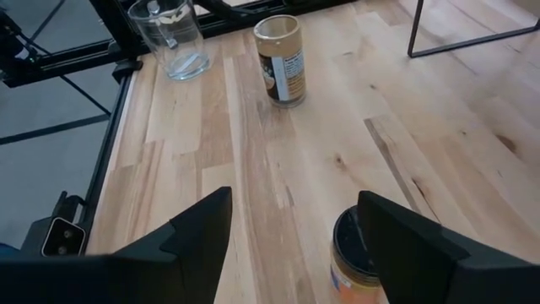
The side-to-side move that centers the gripper on the tan-lidded jar at pixel (x=276, y=30) is 0.005 m left.
In the gripper frame, the vertical correction needed to align with the tan-lidded jar at pixel (x=276, y=30) is 0.081 m up.
Along the tool axis, the tan-lidded jar at pixel (x=276, y=30) sits beyond the tool tip by 0.281 m.
